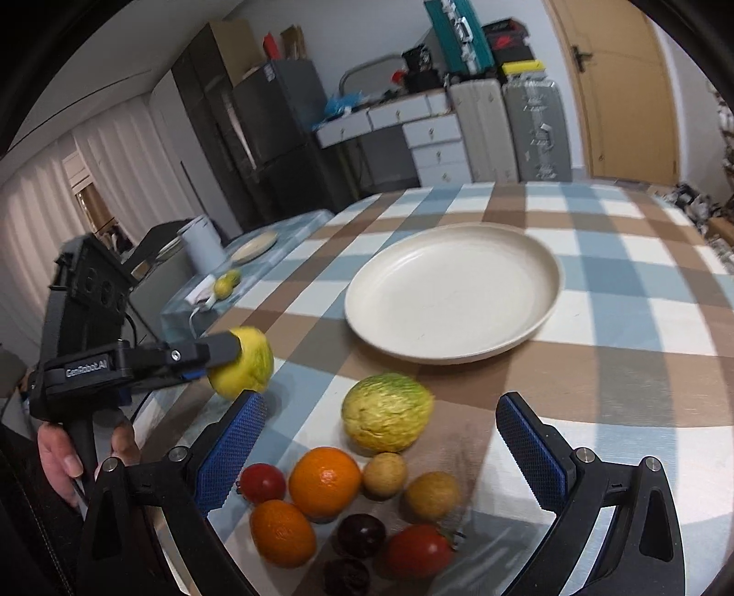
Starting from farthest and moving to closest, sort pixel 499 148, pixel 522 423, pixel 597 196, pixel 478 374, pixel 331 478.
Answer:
pixel 499 148, pixel 597 196, pixel 478 374, pixel 331 478, pixel 522 423

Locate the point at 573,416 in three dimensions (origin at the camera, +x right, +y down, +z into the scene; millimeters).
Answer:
(106, 55, 120)

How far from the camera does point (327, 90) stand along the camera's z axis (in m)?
1.641

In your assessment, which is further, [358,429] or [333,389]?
[333,389]

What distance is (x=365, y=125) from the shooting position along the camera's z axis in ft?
5.052

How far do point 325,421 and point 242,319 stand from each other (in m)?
0.216

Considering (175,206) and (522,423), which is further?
(175,206)

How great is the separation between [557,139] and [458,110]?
0.650 meters

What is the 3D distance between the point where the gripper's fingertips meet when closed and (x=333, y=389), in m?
0.075

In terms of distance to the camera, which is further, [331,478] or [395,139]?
[395,139]

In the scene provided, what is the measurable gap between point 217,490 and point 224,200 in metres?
2.980

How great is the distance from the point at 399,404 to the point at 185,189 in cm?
330.5

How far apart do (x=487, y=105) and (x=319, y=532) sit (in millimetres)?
1937

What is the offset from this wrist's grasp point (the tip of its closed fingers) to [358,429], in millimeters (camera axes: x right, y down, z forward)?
(-12, 19, 1)

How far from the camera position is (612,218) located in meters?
0.242

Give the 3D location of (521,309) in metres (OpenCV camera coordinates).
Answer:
(0.104, -0.005, 0.190)

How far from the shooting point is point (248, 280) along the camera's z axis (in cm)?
64.4

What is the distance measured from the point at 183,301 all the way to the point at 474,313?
0.894 m

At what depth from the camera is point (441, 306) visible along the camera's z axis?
222 mm

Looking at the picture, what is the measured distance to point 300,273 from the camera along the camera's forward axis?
1.204 ft

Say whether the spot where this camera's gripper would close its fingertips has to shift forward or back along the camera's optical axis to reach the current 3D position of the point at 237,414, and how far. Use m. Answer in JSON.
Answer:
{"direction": "back", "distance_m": 0.045}

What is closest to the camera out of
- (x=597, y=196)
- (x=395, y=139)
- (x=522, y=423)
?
(x=522, y=423)

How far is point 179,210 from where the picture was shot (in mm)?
2295

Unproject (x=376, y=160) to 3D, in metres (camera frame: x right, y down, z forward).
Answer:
(-0.030, -1.299, 2.078)

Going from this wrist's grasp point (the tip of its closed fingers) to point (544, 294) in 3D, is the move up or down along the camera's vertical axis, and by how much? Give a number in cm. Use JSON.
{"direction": "up", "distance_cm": 5.3}

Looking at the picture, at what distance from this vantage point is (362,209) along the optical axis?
0.506m

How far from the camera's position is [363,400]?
135mm
